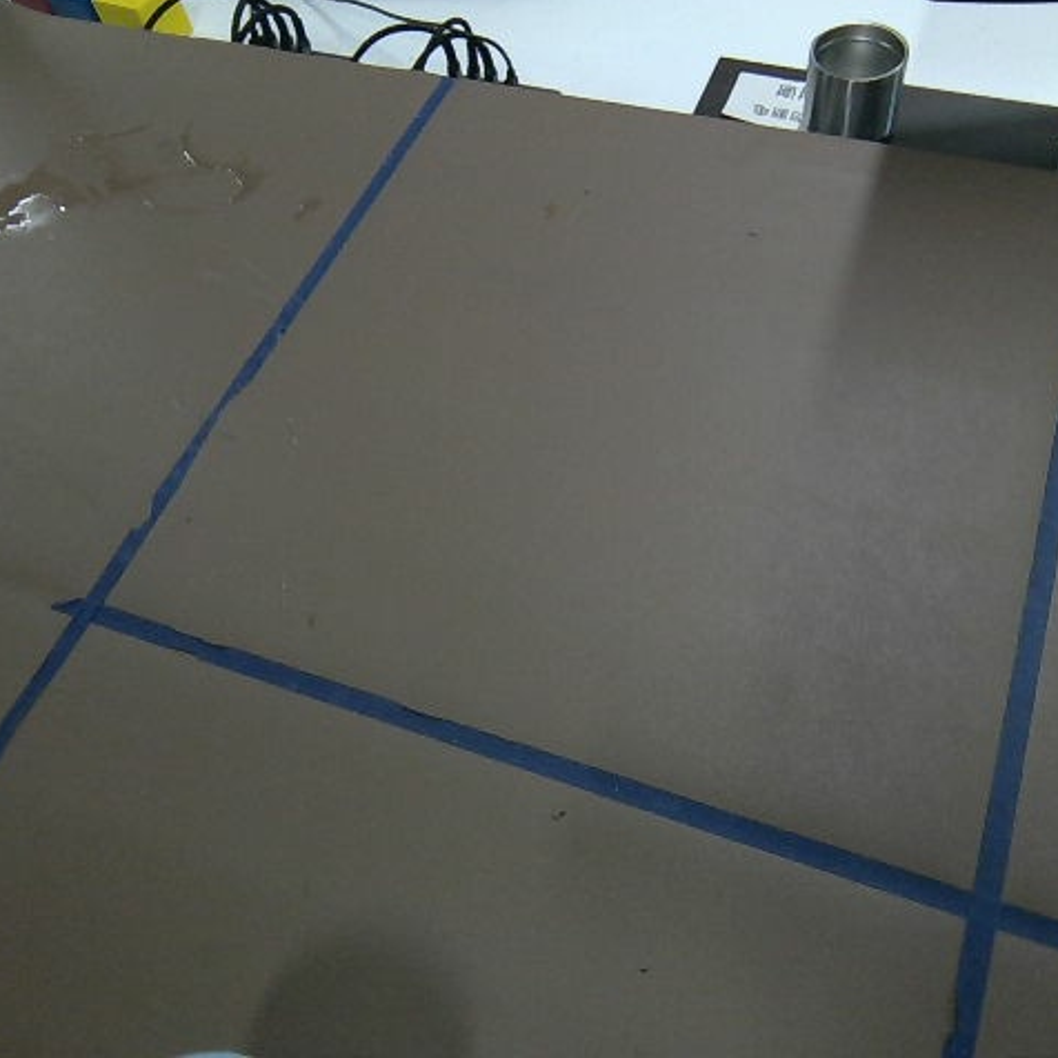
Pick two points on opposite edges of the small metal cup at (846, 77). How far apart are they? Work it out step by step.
True size ≈ 5.5 cm
Endpoints: (807, 72), (902, 86)
Size in pixels = √((902 − 807)² + (86 − 72)²) = 96 px
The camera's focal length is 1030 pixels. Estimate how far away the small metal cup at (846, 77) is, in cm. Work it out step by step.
Distance from the camera = focal length × true size ÷ size in pixels = 1030 × 5.5 ÷ 96 = 59.0 cm
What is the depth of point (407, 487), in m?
0.491
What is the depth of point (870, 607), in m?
0.438
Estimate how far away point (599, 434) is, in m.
0.498
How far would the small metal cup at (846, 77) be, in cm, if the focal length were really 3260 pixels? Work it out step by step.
Distance from the camera = focal length × true size ÷ size in pixels = 3260 × 5.5 ÷ 96 = 186.8 cm
